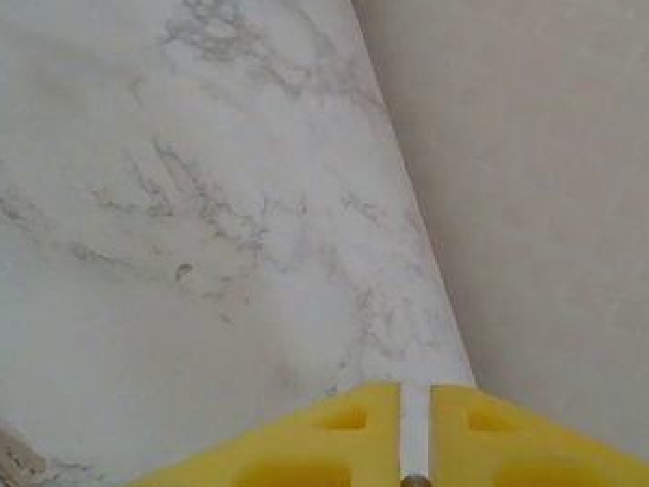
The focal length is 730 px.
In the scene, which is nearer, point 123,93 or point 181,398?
point 181,398

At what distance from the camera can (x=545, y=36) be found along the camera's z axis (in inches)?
28.40

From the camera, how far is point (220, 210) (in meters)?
0.37

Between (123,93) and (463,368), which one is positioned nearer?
(123,93)

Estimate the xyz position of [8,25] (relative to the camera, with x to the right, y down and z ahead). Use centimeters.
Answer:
(-11.6, -8.1, 27.7)

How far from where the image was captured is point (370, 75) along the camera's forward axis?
721mm

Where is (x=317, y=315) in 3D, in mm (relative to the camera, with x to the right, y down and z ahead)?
(-3, 41, 429)

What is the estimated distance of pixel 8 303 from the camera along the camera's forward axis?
0.24 m

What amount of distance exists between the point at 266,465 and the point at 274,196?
36.0 cm

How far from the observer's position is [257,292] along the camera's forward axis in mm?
377

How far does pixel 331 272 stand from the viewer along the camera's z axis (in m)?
0.47

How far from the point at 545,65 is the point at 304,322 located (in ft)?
1.48

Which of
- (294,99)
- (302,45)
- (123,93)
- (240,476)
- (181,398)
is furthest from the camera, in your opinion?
(302,45)

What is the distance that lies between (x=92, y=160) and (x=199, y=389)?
0.10 metres

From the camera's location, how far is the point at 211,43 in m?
0.42

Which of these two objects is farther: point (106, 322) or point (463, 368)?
point (463, 368)

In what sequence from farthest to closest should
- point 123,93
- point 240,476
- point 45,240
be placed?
point 123,93 > point 45,240 > point 240,476

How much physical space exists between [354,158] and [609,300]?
0.30 m

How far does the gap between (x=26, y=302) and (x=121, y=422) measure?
0.176 feet

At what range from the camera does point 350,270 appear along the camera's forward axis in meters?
0.50

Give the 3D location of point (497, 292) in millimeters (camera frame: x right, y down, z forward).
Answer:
(177, 50, 733)

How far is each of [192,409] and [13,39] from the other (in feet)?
0.51

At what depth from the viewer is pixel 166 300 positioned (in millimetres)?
308
